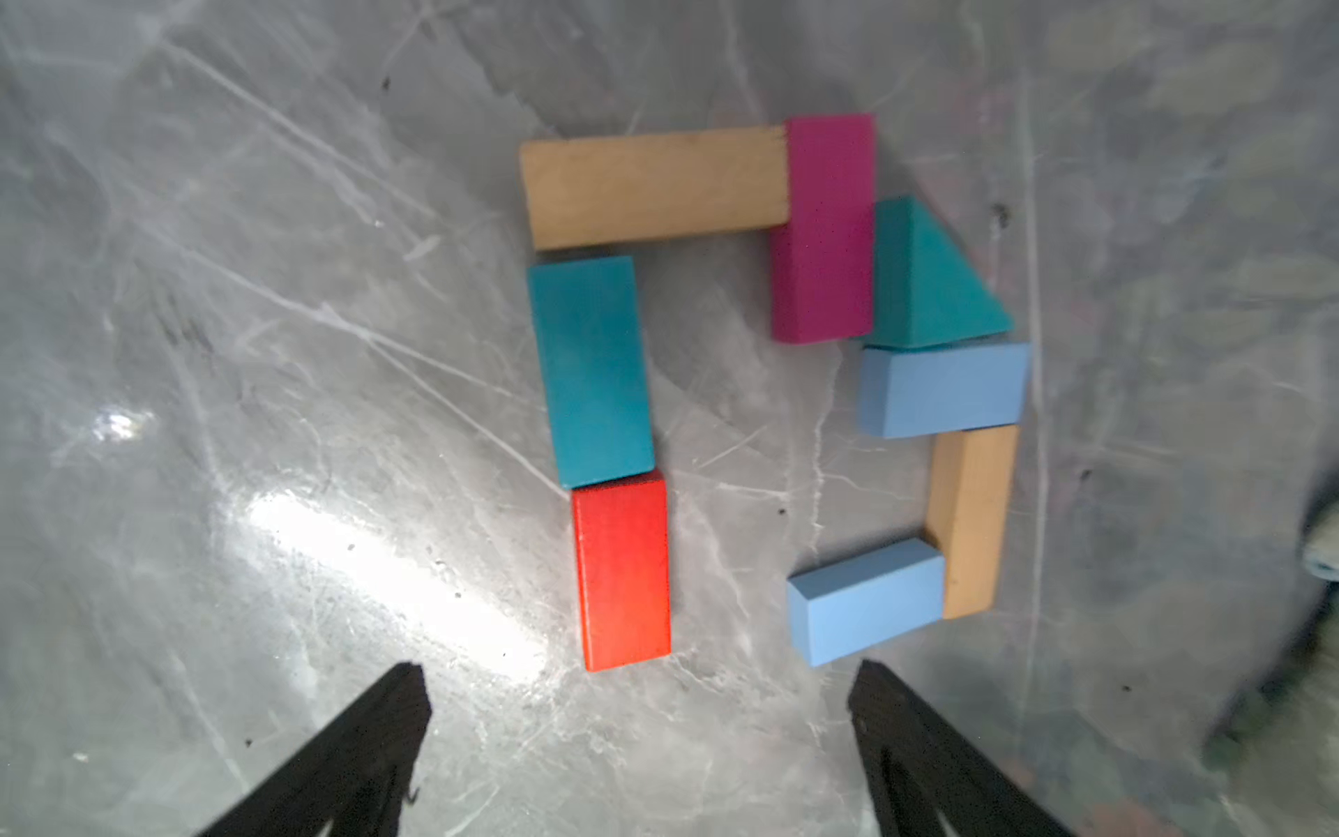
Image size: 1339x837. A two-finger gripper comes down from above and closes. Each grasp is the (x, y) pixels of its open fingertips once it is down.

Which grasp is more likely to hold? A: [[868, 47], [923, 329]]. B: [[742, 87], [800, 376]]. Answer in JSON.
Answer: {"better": "B", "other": "finger_hits_object"}

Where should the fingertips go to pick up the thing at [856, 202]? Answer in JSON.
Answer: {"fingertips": [[518, 350], [788, 378]]}

